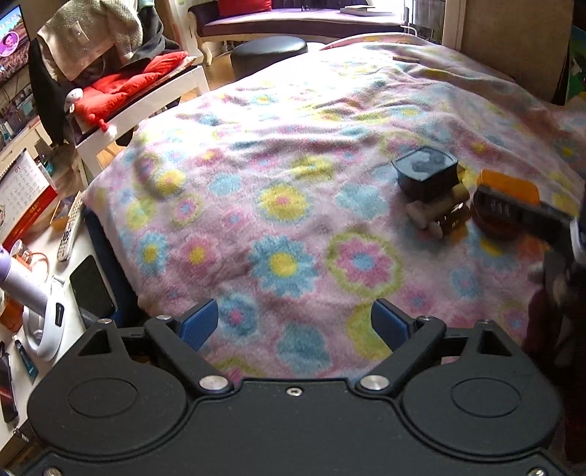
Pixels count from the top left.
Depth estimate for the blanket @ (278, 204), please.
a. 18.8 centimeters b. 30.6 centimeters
b

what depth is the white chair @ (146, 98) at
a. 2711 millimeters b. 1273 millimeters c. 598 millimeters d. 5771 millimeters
c

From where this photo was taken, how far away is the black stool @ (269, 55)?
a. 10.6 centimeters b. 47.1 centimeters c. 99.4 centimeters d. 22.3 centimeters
c

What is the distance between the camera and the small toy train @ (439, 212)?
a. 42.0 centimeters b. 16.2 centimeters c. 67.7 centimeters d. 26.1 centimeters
d

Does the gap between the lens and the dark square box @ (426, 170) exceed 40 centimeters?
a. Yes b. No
b

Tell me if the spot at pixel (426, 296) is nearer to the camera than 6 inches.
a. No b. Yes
a

